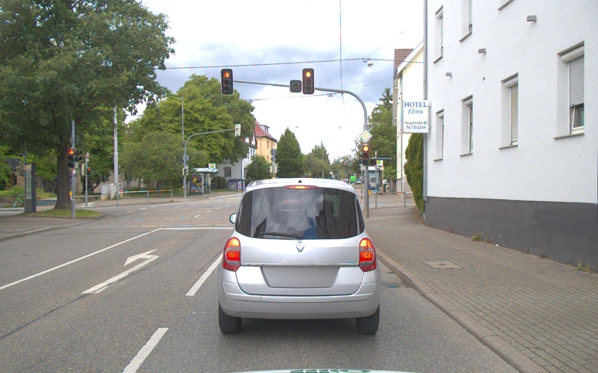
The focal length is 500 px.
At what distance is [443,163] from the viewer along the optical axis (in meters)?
15.0

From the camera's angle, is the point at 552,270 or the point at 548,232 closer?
the point at 552,270

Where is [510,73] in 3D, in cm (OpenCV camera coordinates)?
(440, -224, 1072)

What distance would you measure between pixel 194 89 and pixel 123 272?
62707 mm

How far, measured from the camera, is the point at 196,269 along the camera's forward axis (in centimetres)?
879

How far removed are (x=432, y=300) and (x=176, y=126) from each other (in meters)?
57.1

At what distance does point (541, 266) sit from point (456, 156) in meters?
5.85

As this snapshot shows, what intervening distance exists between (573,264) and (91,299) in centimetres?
755

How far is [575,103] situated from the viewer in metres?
8.76

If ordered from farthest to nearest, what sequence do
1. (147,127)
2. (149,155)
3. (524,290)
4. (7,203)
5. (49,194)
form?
(147,127), (149,155), (49,194), (7,203), (524,290)

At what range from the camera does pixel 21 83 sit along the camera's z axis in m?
20.6

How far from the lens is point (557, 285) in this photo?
23.1 ft

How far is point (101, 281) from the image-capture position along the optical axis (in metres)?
7.86

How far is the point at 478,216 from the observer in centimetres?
1243

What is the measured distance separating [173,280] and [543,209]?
678 centimetres

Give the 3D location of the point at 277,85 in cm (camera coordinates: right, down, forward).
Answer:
(-115, -402, 2157)

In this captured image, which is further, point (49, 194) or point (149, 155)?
point (149, 155)

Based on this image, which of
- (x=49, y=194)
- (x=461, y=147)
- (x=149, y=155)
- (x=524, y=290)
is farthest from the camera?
(x=149, y=155)

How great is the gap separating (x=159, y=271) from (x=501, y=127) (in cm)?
775

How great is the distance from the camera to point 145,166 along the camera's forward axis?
1942 inches

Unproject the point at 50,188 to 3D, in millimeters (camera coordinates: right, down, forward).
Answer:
(-26432, 472, 52382)

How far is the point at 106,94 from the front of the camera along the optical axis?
2568cm
